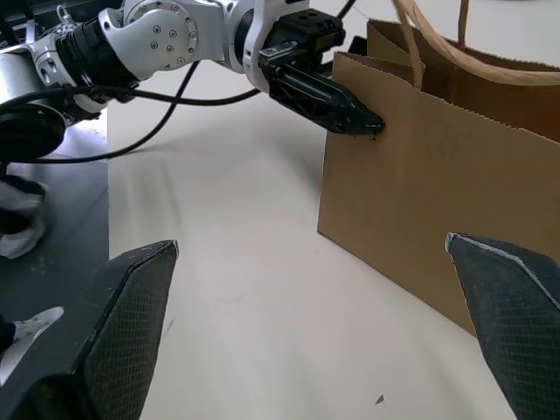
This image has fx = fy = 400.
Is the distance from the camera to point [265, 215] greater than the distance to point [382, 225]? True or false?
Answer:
True.
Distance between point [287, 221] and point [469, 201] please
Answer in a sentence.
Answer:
A straight line from point [287, 221] to point [469, 201] would be 16.1 centimeters long.
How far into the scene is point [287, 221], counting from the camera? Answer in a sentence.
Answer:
From the look of it, point [287, 221] is 33.5 centimeters from the camera.
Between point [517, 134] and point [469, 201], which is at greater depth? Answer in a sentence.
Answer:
Between point [517, 134] and point [469, 201], the greater distance from the camera belongs to point [469, 201].
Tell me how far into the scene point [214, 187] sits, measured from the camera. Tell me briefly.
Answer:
The picture puts point [214, 187] at a depth of 36.9 centimeters.
